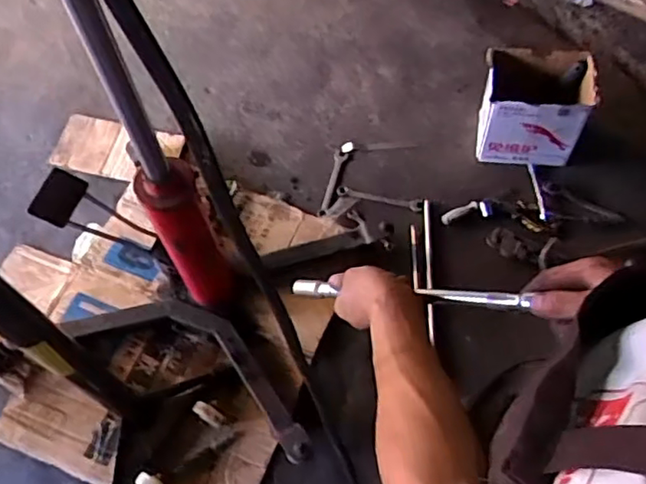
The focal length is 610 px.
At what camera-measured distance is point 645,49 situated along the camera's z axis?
78.32 inches

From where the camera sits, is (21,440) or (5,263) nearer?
(21,440)

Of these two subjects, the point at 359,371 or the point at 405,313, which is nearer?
the point at 405,313

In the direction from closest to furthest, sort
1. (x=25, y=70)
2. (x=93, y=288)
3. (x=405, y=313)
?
(x=405, y=313)
(x=93, y=288)
(x=25, y=70)

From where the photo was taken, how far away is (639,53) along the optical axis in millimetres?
1980

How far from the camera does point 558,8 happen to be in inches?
82.59

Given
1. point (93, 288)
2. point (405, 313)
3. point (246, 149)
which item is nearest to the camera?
point (405, 313)

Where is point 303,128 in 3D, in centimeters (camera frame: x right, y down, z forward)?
(-6.2, -35.3, 190.5)

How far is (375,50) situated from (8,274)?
128.1 cm

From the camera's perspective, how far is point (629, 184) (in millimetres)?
1705

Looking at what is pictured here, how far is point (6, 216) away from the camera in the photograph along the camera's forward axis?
183.7 centimetres

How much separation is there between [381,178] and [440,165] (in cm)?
17.9

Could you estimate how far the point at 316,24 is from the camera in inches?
79.94

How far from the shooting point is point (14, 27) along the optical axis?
2206 mm

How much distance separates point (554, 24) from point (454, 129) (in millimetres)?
574

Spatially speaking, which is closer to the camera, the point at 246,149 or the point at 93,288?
the point at 93,288

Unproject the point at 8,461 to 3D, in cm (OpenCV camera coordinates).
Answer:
(-74.6, 52.0, 145.3)

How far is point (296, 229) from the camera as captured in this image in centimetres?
170.8

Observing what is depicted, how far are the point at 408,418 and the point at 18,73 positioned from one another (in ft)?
6.97

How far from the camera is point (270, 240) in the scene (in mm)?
1685

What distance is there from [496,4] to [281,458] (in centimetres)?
159.6

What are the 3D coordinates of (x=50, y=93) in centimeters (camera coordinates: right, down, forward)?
(-91.8, -49.9, 206.3)

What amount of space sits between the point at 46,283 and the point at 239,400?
0.65 meters
